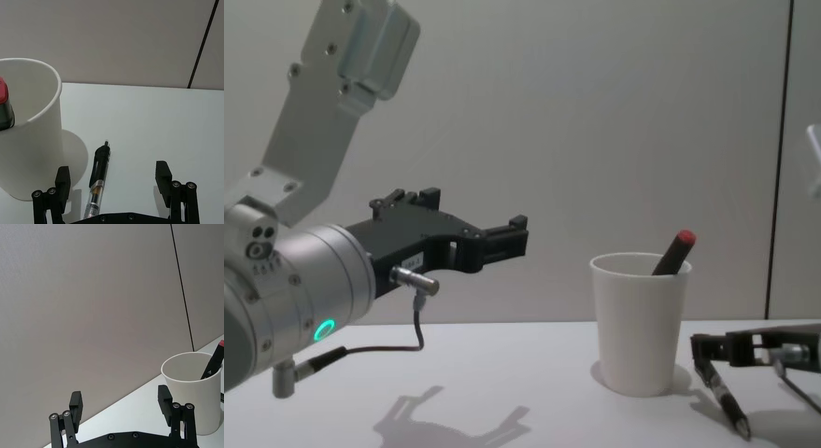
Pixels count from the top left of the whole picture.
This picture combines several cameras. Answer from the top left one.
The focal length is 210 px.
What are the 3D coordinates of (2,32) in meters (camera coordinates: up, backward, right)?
(0.111, -0.288, -0.154)

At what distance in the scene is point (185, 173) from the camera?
0.741ft

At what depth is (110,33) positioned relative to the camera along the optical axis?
0.944ft

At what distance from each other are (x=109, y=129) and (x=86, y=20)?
5.79 inches

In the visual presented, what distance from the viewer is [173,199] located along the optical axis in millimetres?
138

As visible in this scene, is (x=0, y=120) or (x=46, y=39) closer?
(x=0, y=120)

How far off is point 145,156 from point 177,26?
176 mm

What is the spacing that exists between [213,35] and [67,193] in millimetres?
271

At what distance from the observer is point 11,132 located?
121 mm

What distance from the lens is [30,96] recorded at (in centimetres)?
19.5

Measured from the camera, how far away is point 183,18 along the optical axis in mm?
271

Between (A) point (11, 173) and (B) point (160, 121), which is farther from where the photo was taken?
(B) point (160, 121)

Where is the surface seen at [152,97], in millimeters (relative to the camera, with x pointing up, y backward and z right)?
(22, -316, 60)

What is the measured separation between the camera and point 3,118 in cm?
11.1

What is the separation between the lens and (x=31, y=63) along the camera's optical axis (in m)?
0.174

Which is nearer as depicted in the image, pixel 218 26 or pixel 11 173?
pixel 11 173

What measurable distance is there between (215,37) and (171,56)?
0.062 meters
